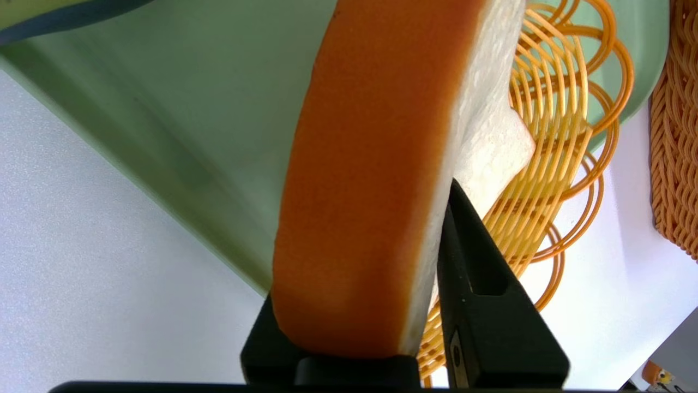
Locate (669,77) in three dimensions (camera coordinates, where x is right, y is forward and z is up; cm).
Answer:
(20.6, 22.7, 7.9)

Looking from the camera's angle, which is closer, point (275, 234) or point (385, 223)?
point (385, 223)

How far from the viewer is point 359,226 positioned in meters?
0.05

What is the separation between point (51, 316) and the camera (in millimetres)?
132

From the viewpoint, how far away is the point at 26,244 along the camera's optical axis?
12.1cm

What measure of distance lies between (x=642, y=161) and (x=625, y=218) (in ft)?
0.16

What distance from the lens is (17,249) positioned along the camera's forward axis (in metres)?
0.12

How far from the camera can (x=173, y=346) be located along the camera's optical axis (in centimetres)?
15.8

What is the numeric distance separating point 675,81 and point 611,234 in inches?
4.96

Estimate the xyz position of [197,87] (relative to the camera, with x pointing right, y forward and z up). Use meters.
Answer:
(-0.055, 0.125, 0.040)

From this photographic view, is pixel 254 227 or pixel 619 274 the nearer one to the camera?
pixel 254 227

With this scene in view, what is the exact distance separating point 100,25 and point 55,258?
0.08 meters

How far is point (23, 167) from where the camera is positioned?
11.3 centimetres

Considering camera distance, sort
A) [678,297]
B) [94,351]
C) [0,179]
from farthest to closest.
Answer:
[678,297] > [94,351] > [0,179]

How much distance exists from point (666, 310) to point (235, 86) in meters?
0.53

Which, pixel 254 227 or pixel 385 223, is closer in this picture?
pixel 385 223

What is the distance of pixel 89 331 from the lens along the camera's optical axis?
0.14 meters

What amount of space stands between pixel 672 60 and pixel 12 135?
33.2 centimetres

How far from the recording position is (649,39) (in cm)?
21.2

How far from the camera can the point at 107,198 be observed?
12.6 cm

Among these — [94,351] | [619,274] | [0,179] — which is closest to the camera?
[0,179]

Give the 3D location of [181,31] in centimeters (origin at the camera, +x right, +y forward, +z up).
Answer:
(-5.7, 11.7, 5.6)

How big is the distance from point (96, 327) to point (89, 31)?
0.363 ft
